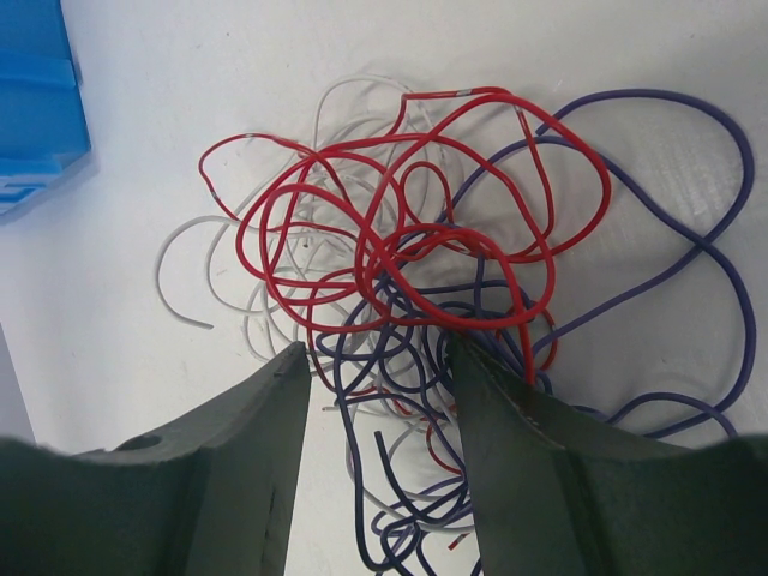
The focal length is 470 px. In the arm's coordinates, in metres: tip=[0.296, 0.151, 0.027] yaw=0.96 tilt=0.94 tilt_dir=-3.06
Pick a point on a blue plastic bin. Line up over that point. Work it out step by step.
Blue plastic bin: pixel (43, 132)
Spot straight below the gripper: (382, 348)
Error right in the picture ≈ -0.267 m
Error up in the picture ≈ 0.087 m
Picture right, in the arm's axes = (cos(yaw), sin(yaw)) = (cos(0.96), sin(0.96)) = (0.574, 0.819)
Picture up, in the arm's axes = (-sin(yaw), cos(yaw)) = (-0.819, 0.574)
Move = error right · picture right + error up · picture up = -0.267 · (0.574, 0.819) + 0.087 · (-0.819, 0.574) = (-0.225, -0.169) m
Target = tip + move = (0.296, 0.151) + (-0.225, -0.169) = (0.071, -0.018) m
Length of the move = √((-0.225)² + (-0.169)²) = 0.281 m
Already lined up (within 0.02 m)? 0.281 ≥ 0.02, so no
